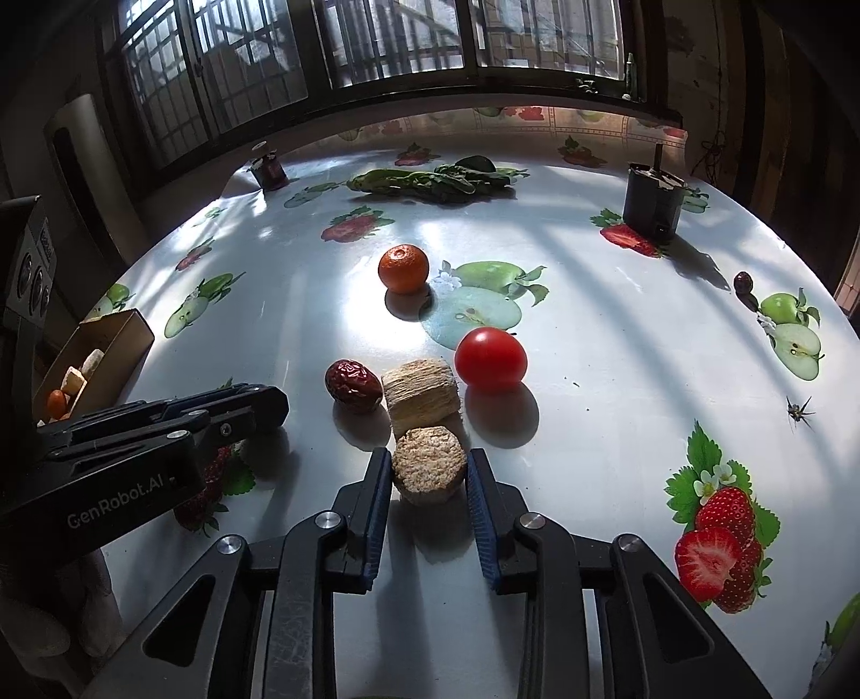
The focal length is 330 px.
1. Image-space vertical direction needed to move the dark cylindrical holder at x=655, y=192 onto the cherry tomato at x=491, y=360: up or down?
down
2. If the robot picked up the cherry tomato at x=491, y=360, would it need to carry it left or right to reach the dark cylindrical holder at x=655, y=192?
right
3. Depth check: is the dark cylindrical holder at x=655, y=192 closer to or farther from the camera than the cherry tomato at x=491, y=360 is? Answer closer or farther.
farther
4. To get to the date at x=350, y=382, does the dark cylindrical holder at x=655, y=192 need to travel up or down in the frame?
down
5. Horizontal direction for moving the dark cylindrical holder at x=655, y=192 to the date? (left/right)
left
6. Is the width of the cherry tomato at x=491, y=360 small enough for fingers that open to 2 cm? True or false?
false
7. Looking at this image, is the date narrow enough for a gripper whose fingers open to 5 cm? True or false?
true
